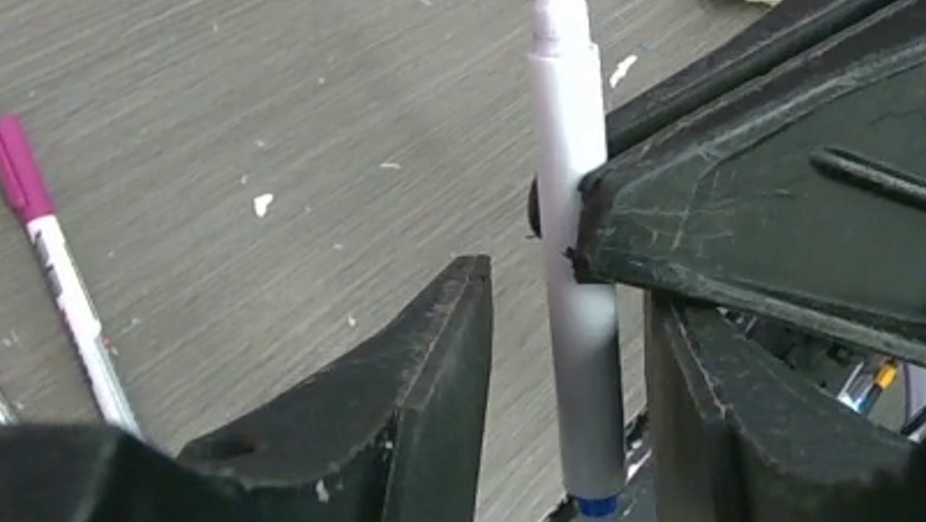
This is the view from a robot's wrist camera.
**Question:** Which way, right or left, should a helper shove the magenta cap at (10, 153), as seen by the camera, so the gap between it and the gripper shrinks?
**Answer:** right

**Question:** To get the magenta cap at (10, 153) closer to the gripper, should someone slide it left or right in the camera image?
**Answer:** right

